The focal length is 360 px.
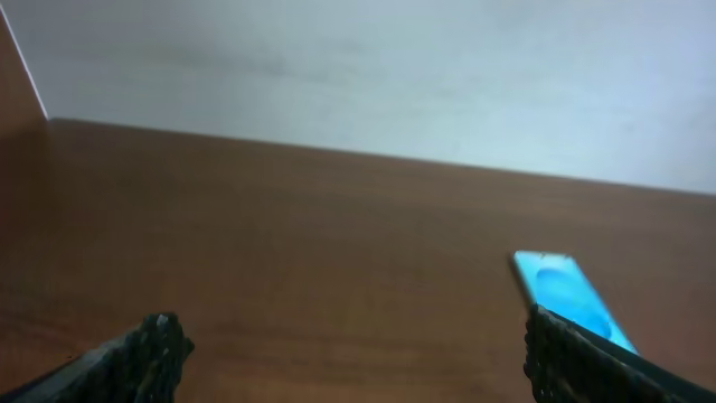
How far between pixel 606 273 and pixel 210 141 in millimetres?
588

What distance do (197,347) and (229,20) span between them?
466 millimetres

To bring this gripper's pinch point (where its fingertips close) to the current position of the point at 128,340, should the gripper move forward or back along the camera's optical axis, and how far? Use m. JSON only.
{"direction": "back", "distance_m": 0.022}

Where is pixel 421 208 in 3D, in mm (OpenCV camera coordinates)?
(83, 9, 487)

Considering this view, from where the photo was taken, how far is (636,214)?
536 mm

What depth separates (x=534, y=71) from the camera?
54.4 centimetres

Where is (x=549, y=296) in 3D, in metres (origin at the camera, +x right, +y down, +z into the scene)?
(0.188, 0.092, 0.356)

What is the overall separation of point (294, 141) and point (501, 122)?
1.128ft

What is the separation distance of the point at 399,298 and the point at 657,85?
1.742ft

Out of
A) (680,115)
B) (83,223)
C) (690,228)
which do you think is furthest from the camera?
(680,115)

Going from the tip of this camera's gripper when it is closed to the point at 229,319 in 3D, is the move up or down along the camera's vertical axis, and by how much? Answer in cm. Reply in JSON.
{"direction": "down", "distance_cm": 6.3}

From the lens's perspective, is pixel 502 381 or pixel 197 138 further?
pixel 197 138

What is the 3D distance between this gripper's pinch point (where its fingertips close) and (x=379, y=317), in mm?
234

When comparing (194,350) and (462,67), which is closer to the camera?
(194,350)

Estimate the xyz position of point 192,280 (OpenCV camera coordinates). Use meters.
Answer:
(-0.152, 0.072, 0.332)

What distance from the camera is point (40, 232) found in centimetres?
36.5

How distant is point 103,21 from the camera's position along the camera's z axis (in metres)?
0.545

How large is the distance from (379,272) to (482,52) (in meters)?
0.375

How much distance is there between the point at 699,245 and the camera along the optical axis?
47.9cm

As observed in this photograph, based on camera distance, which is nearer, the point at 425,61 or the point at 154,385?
the point at 154,385

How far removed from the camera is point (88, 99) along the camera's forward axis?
23.88 inches

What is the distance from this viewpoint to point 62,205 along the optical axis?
0.408 meters

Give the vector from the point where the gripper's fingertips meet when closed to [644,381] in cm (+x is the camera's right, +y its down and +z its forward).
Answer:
(4.9, -0.3, -3.4)

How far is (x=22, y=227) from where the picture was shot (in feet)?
1.211

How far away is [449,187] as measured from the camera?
0.548 metres

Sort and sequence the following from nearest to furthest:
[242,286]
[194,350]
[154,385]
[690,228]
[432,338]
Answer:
[154,385] < [194,350] < [432,338] < [242,286] < [690,228]

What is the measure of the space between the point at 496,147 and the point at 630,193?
0.778ft
